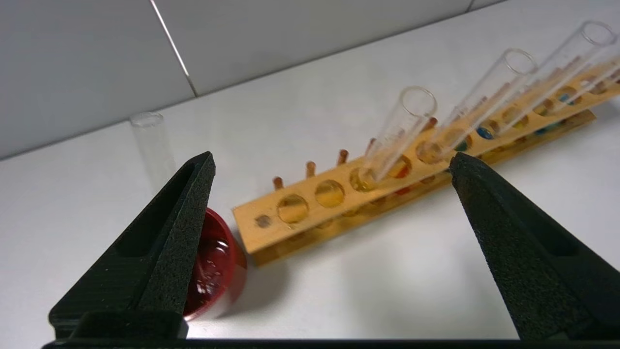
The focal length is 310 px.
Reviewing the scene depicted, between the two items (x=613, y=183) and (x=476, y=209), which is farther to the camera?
(x=613, y=183)

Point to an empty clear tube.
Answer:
(150, 145)

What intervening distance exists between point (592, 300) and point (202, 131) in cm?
35.5

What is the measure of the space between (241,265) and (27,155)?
0.288 metres

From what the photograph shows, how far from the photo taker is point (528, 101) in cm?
25.1

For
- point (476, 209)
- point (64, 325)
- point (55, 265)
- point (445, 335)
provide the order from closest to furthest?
1. point (64, 325)
2. point (476, 209)
3. point (445, 335)
4. point (55, 265)

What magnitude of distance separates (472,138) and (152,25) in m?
0.303

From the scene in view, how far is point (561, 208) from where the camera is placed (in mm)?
327

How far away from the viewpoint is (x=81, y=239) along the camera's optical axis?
30.8cm

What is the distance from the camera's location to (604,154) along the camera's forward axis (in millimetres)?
355

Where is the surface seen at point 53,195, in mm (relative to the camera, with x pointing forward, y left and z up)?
(327, 269, -24)

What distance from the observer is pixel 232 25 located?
0.321m

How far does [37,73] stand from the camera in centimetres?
28.2

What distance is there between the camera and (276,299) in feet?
0.938

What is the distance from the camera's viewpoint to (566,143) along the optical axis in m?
0.362

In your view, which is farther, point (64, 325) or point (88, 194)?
point (88, 194)

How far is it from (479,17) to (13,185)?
0.624 meters

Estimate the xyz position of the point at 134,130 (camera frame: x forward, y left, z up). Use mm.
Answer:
(358, 198, 48)
